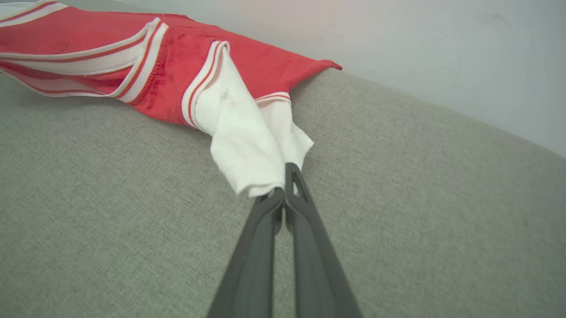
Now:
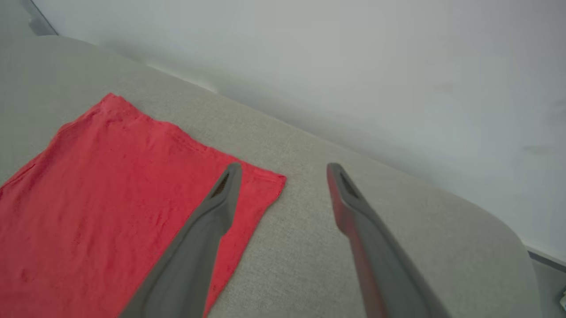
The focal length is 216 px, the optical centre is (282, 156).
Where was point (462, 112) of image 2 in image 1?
[517, 47]
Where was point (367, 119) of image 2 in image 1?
[405, 69]
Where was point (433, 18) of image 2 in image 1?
out of view
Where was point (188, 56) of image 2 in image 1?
[213, 14]
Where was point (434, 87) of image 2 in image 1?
[486, 17]
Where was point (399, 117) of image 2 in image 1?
[443, 61]
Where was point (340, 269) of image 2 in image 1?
[401, 179]
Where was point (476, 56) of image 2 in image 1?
out of view
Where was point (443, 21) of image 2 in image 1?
out of view
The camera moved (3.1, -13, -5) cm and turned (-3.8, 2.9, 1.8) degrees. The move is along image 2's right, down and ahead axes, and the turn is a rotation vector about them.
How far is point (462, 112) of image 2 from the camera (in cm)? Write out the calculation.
Same point in image 1: (517, 47)
Lens distortion: too large to triangulate
Depth ≈ 37.8 cm
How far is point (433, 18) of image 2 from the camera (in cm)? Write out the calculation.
Same point in image 1: out of view, so can't triangulate
Depth ≈ 29.7 cm
